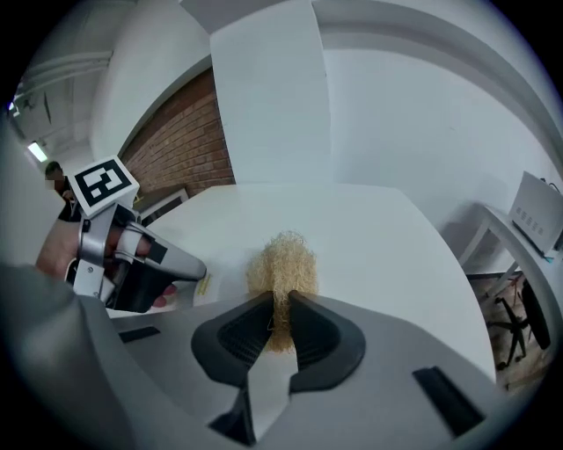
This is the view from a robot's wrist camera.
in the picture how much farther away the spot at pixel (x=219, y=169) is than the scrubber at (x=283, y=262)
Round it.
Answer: around 66 cm
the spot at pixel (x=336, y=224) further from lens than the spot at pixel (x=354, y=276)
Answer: yes
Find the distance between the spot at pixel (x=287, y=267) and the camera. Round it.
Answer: around 11 cm
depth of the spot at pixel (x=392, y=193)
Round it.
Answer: around 32 cm
